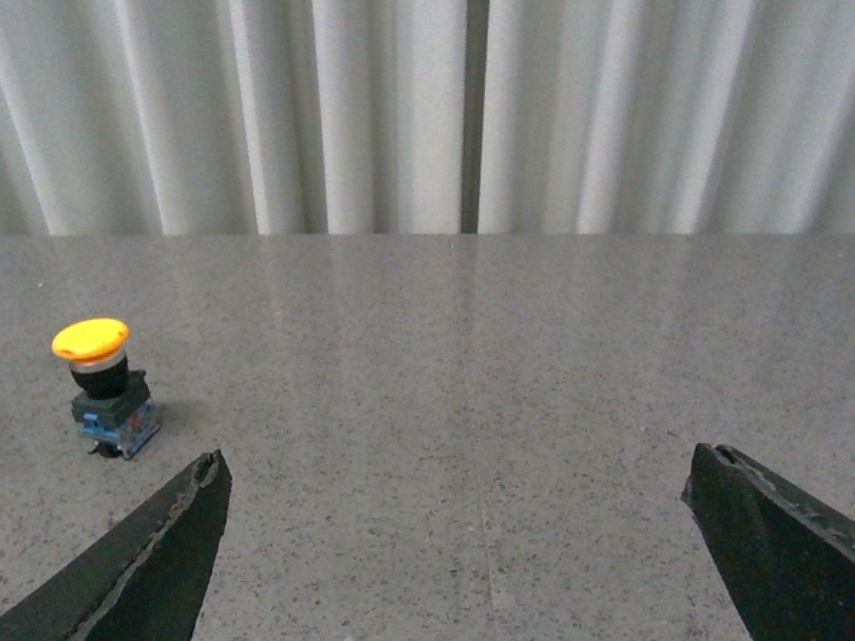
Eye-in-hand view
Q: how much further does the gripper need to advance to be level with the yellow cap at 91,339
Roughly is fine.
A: The yellow cap at 91,339 is 0.19 m ahead.
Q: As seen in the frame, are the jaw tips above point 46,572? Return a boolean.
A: True.
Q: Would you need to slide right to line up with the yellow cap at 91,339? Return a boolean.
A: False
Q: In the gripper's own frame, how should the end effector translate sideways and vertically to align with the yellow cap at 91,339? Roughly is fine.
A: Move the gripper 0.18 m left and 0.09 m down.
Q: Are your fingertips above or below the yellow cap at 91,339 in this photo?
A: The fingertips appear below the yellow cap at 91,339 in the photo.
